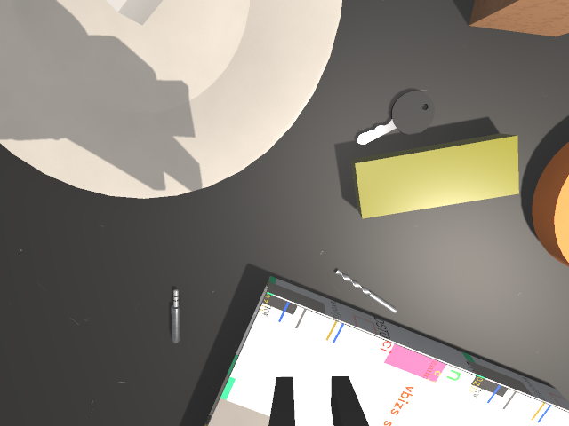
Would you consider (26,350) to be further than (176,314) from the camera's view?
Yes

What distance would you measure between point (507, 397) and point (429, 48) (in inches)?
9.76

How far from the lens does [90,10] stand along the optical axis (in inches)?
9.34

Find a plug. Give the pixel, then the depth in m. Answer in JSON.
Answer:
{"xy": [175, 318], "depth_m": 0.289}

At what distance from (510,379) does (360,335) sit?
0.124 m

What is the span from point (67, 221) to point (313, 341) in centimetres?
20.0

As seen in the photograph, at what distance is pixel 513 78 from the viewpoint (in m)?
0.241

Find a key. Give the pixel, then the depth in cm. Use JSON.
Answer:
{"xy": [404, 116], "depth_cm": 24.7}

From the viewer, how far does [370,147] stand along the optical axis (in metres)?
0.256

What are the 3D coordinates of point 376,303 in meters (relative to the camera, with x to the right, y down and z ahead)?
(0.070, 0.068, 0.286)

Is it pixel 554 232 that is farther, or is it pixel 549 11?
pixel 554 232

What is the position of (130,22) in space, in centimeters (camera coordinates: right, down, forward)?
(-9.7, -12.0, 23.8)

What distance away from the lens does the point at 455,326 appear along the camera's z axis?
0.288 meters

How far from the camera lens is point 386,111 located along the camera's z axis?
0.819 feet

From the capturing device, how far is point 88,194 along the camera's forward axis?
27.3 centimetres

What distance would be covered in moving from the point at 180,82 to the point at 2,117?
11.8 centimetres

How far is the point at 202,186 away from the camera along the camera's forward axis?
0.822ft

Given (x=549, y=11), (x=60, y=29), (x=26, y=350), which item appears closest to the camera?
(x=549, y=11)

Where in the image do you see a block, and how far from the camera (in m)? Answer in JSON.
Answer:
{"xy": [436, 175], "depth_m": 0.238}

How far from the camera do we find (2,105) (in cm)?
24.6
